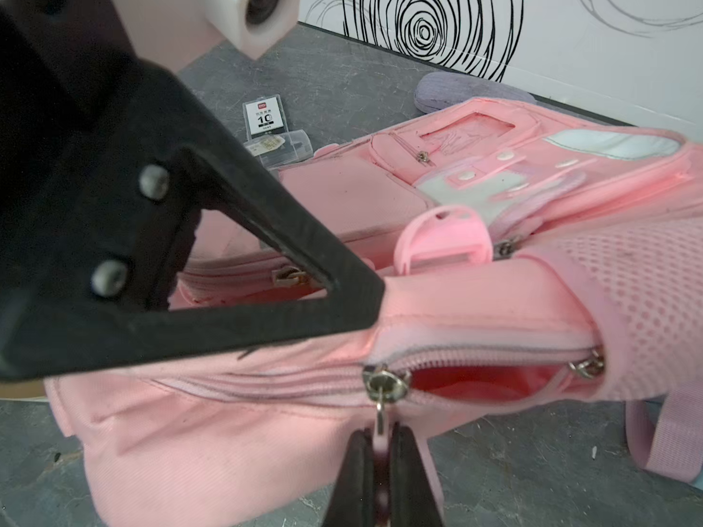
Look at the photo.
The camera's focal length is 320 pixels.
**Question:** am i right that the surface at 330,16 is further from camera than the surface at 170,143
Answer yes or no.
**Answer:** Yes

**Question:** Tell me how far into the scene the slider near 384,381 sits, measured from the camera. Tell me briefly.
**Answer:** About 9.1 cm from the camera.

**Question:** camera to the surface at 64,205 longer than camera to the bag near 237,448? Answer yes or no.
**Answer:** No

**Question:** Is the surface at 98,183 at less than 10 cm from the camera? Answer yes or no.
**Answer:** Yes

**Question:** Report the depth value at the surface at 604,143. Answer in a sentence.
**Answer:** I'd say 19.4 cm.

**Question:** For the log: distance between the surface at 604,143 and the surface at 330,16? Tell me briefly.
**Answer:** About 58.5 cm apart.

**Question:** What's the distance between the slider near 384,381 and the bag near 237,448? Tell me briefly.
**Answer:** Approximately 5.7 cm.

